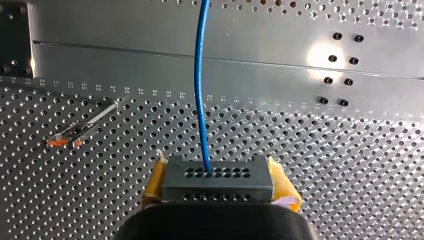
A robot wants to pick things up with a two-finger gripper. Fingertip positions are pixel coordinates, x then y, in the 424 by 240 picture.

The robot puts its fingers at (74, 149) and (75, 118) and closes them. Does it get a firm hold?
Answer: Yes

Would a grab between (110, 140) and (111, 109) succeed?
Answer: No

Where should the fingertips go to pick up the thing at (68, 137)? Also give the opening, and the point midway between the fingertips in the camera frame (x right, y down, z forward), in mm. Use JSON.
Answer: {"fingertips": [[41, 136], [106, 133]], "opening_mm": 67, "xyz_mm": [-144, 7, 312]}

